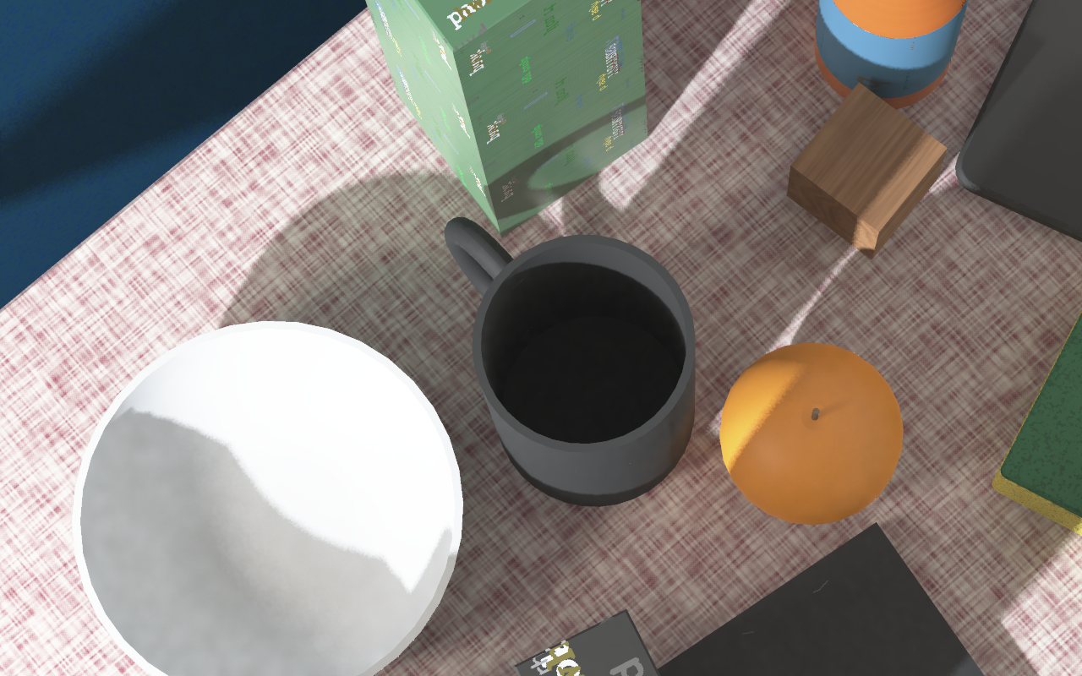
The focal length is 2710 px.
Estimate the distance between the camera and the bowl near (267,508).
A) 52.9 centimetres
B) 14.2 centimetres
C) 102.1 centimetres
D) 27.4 centimetres
-> C
Please tell me the depth of the block near (865,171) as seen from the camera.
A) 48.3 centimetres
B) 99.9 centimetres
-> B
Compute the depth of the mug near (581,362) in camera coordinates.
A) 312.9 centimetres
B) 546.2 centimetres
C) 179.2 centimetres
D) 102.7 centimetres
-> D
